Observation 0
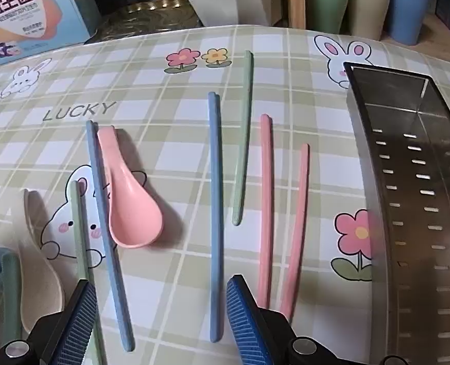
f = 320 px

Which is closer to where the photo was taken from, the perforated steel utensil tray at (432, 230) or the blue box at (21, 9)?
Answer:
perforated steel utensil tray
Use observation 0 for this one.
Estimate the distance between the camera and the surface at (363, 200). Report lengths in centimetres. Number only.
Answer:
22.2
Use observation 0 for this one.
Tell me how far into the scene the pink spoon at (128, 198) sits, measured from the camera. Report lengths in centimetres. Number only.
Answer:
22.3
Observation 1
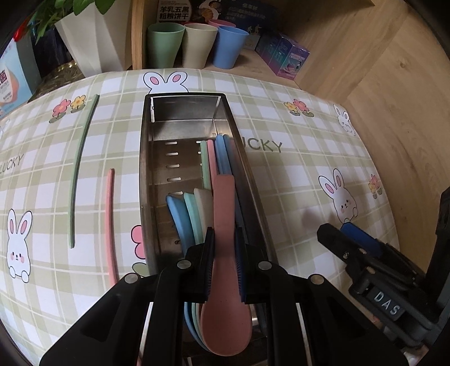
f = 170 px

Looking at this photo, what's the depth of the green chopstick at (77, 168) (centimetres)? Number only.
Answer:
14.7
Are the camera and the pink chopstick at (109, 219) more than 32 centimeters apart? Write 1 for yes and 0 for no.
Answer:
0
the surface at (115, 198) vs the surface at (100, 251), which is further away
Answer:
surface at (115, 198)
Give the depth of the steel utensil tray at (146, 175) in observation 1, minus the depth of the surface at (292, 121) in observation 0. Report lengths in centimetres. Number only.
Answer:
-14.9
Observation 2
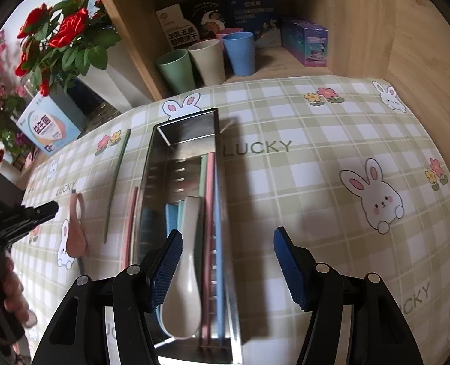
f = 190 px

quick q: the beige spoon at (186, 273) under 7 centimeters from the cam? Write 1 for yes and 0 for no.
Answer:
0
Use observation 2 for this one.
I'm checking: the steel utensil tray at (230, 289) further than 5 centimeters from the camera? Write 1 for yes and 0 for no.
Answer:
1
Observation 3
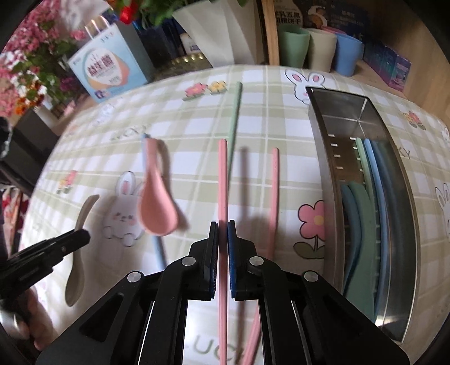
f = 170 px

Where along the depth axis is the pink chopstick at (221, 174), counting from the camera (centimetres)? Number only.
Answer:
14.6
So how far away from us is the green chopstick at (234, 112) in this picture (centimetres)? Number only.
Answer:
22.3
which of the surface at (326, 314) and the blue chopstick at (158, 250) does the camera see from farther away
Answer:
blue chopstick at (158, 250)
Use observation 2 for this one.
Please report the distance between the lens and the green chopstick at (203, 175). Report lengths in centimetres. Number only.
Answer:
22.6
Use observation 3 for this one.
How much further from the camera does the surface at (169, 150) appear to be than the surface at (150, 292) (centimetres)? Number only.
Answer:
15.0
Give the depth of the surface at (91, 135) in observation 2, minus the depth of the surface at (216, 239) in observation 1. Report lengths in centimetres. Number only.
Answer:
27.2
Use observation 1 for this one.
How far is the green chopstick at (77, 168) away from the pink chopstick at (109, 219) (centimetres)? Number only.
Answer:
8.0
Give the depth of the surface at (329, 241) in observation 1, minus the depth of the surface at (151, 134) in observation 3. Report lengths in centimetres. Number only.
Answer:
-11.9
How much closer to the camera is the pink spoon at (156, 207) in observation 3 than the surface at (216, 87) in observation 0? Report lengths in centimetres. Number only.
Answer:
15.7
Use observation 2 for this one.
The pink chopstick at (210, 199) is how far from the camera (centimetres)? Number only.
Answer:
20.6
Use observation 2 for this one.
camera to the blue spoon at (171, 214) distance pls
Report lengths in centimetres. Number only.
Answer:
19.3
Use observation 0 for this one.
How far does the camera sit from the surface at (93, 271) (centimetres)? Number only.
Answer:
19.9
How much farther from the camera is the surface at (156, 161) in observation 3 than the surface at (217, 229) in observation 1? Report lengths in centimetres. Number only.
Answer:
7.9
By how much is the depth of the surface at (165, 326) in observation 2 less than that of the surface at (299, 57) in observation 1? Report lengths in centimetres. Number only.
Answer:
21.7
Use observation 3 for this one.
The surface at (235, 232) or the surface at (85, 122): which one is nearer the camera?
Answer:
surface at (235, 232)
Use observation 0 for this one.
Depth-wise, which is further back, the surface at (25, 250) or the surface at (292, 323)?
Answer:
surface at (25, 250)
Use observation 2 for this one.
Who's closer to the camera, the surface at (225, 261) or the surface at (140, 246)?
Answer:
surface at (225, 261)
